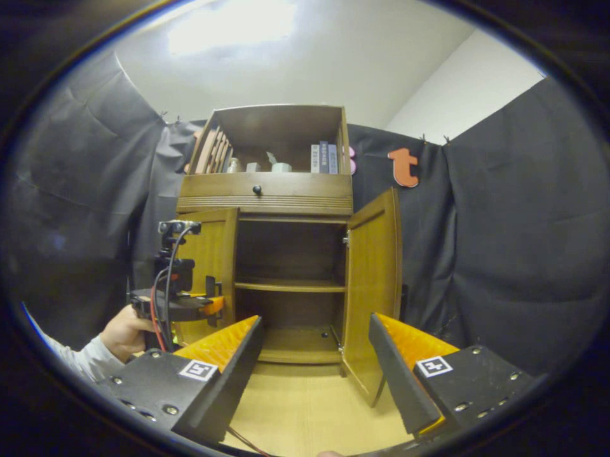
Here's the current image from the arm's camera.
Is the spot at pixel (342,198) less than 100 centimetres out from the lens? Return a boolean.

True

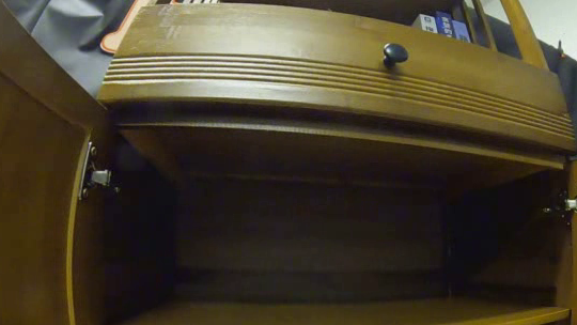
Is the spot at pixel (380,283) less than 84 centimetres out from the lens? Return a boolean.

True

